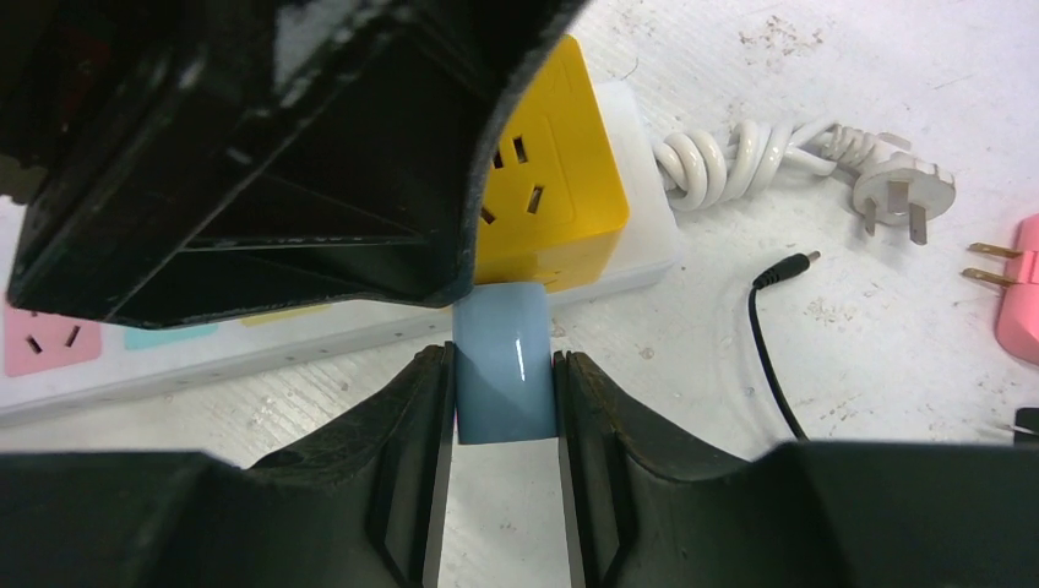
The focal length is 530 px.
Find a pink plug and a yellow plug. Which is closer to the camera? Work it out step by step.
Pink plug: at (1018, 312), depth ~ 20.6 cm
Yellow plug: at (553, 214), depth ~ 13.5 cm
Depths: 13.5 < 20.6
Closer: yellow plug
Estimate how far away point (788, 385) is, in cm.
21.3
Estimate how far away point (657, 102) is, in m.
0.237
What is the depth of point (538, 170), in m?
0.137
